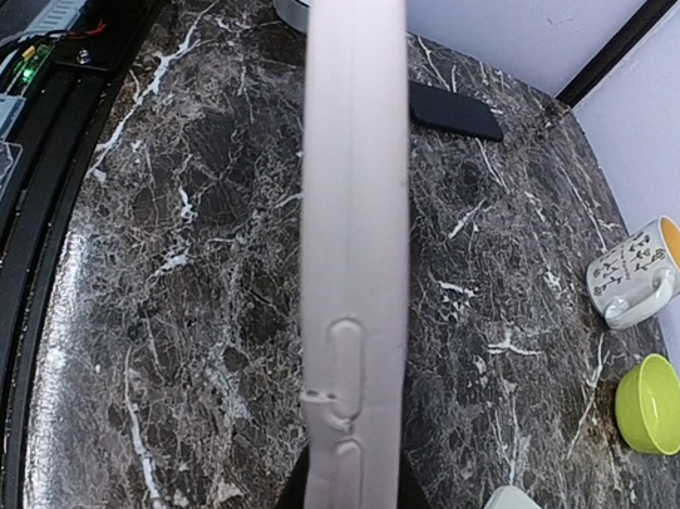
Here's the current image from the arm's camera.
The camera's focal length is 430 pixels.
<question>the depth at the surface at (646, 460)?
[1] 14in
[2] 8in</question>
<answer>[1]</answer>
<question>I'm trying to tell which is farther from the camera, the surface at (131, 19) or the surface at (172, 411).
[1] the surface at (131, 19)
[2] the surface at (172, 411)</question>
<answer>[1]</answer>
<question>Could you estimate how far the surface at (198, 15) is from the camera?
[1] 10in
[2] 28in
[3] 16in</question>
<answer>[3]</answer>
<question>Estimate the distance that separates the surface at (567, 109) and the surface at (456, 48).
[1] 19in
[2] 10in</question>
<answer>[2]</answer>
